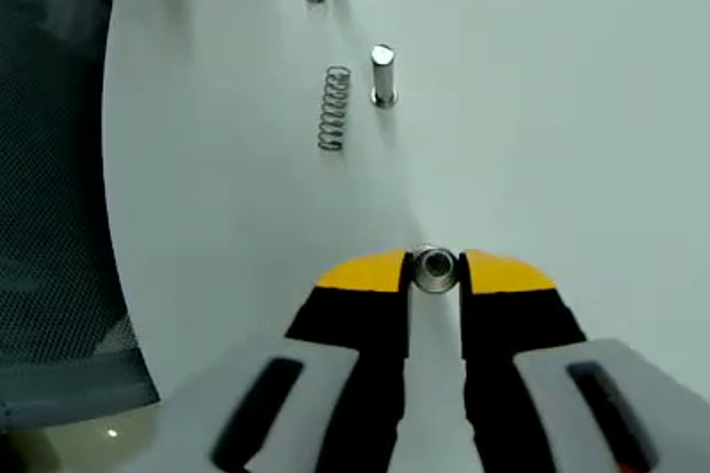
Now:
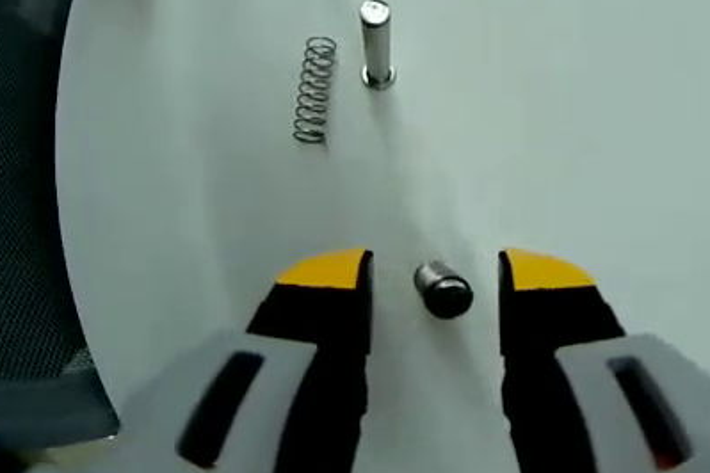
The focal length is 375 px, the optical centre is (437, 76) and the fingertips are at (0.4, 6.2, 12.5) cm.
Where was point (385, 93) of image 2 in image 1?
[390, 111]
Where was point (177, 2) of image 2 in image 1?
[212, 32]
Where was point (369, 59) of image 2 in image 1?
[377, 85]
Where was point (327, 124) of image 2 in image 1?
[344, 136]
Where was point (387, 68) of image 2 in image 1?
[391, 91]
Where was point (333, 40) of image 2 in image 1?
[348, 68]
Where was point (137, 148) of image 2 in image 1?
[181, 158]
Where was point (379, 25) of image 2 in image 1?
[386, 65]
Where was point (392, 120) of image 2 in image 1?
[397, 133]
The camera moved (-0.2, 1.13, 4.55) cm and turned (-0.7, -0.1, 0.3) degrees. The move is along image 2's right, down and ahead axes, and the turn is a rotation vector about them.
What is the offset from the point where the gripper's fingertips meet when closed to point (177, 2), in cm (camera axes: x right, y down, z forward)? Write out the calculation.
Same point in image 1: (212, 32)
Lens distortion: too large to triangulate
Estimated depth ≈ 19.5 cm
Right of the camera ≈ -16.6 cm
Down from the camera ≈ -4.8 cm
From the fingertips = (right, down, depth) - fingertips = (-16.6, -4.8, 19.5) - (0.4, 6.2, 12.5) = (-17.0, -11.0, 7.0) cm
Would closing now pinch that exact spot? no
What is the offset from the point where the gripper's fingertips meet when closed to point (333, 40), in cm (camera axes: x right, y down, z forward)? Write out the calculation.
Same point in image 1: (348, 68)
Lens distortion: small
Without the rotation = (348, 68) rotated by (0.7, 0.1, -0.3) degrees = (349, 64)
Disparity in y = 64 - 40 = 24 px
Pixels from centre = 64 - 76 = -12 px
Depth = (focal length · move down - pixels from centre · move ahead) / disparity = (375 · 1.13 - (-12) · 4.55) / 24 = (423.75 - (-54.6)) / 24 = 478.35 / 24 = 19.9 cm
Right of the camera ≈ -5.7 cm
Down from the camera ≈ -2.0 cm
From the fingertips = (right, down, depth) - fingertips = (-5.7, -2.0, 19.9) - (0.4, 6.2, 12.5) = (-6.1, -8.2, 7.4) cm
Would closing now pinch that exact spot? no
